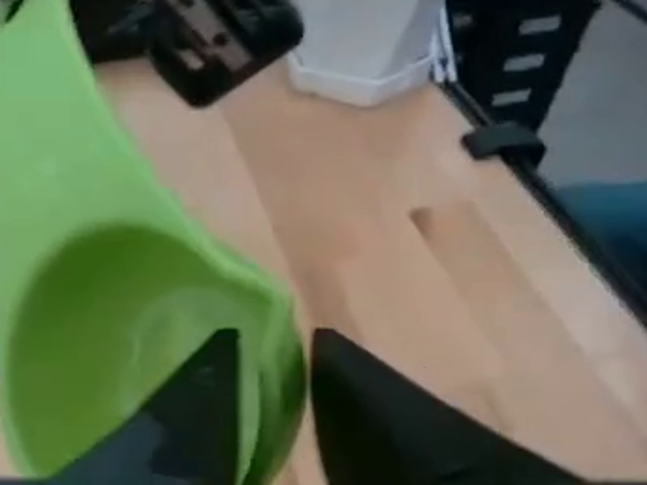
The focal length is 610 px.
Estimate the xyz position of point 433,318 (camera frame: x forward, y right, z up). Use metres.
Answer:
(0.371, 0.062, -0.045)

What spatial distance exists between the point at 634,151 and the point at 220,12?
6.149 ft

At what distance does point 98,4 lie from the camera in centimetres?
18.6

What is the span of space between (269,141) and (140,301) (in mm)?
357

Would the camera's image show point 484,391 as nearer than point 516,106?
Yes

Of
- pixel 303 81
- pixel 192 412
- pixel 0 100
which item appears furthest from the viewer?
pixel 303 81

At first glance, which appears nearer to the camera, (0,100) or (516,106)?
(0,100)

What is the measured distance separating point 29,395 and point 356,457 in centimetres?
8.1

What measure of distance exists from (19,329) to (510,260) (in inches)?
13.40

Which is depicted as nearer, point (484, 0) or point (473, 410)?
point (473, 410)

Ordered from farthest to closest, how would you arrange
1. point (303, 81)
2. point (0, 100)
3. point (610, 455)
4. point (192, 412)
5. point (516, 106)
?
point (516, 106) → point (303, 81) → point (610, 455) → point (0, 100) → point (192, 412)

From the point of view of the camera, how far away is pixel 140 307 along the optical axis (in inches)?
4.92

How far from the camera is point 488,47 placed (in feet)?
2.215

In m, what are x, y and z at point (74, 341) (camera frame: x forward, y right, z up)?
(0.125, -0.054, -0.021)

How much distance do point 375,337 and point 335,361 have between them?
26.8cm

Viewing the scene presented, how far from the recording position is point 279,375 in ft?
0.345

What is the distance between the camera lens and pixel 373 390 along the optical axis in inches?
3.23

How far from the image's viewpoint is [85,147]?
11.1 centimetres

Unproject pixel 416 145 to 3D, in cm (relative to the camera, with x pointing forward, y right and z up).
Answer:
(48.4, 6.8, 7.3)

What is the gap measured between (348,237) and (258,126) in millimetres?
133

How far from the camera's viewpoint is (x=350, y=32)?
47.2 centimetres

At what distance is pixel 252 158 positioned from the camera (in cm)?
45.4

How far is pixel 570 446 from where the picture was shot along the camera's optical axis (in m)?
0.324
